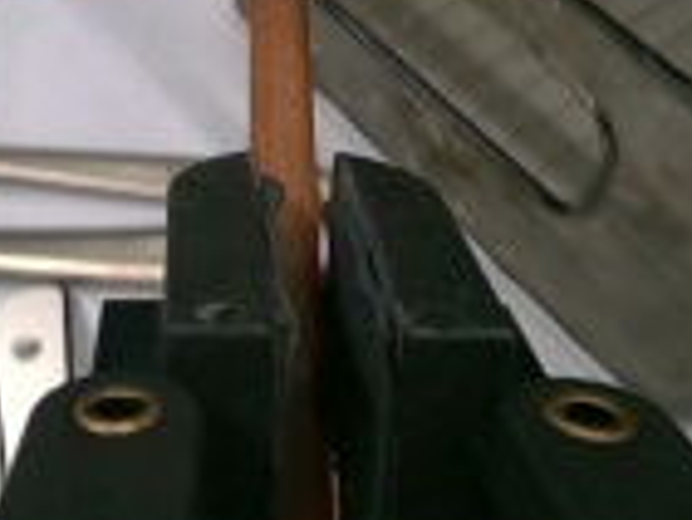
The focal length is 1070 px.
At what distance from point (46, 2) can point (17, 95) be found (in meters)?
0.033

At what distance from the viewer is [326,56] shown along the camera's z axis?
0.239 m

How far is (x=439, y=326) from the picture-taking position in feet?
0.249

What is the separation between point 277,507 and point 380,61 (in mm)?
158

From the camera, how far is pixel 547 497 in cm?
6.6

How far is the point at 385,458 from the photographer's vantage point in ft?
0.254

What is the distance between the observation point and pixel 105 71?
25.6 centimetres

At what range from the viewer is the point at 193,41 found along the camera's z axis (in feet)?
0.863

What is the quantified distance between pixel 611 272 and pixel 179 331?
13.7 centimetres

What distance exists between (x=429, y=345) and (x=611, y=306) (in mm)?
135

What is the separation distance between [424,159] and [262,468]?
0.160 meters

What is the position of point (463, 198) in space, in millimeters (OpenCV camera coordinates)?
(23, -13, 226)

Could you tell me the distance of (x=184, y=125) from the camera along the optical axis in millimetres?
248

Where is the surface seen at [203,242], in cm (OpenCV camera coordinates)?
(-1.2, -0.1, 8.5)

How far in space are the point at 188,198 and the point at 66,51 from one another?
18.2cm

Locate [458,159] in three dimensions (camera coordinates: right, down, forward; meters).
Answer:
(0.022, -0.021, 0.219)

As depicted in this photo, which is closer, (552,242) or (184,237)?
(184,237)

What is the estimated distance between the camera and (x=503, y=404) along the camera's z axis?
0.074m

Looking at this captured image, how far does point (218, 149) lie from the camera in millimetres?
244
